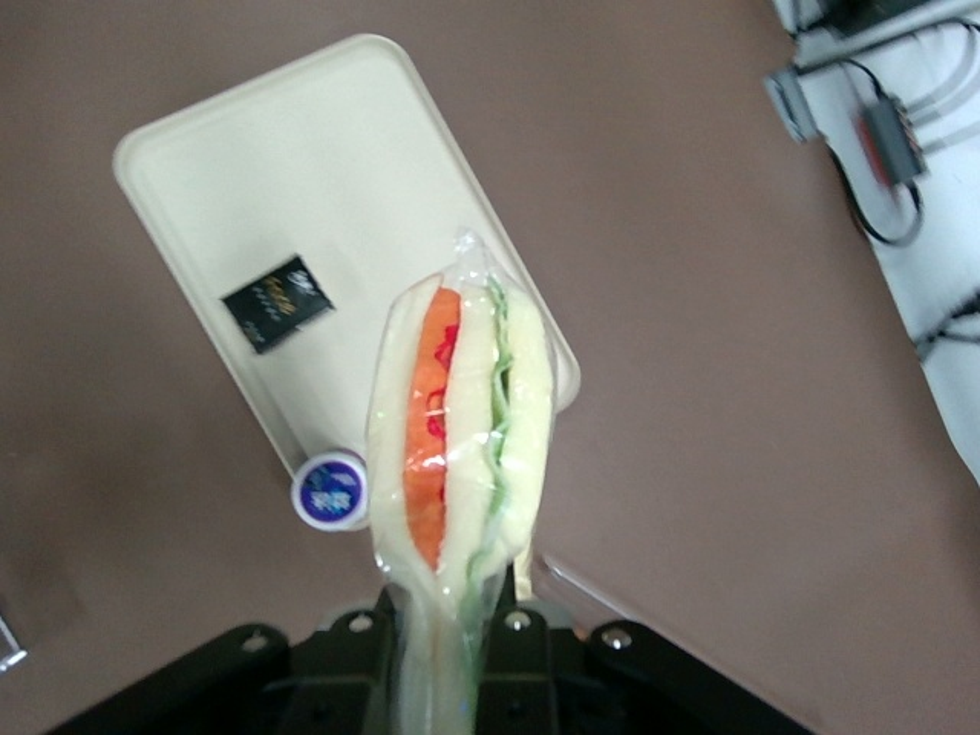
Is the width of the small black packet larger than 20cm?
No.
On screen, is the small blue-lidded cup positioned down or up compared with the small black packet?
down
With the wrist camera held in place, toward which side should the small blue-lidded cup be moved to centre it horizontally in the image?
right
